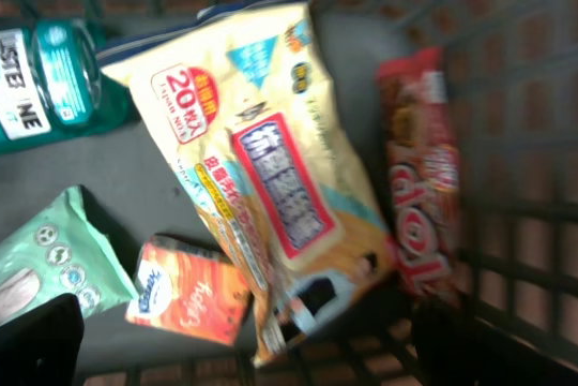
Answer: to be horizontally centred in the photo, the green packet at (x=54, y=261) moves right.
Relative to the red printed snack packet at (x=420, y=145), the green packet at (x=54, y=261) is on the left in the image.
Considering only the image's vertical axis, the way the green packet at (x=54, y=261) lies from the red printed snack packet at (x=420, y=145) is down.
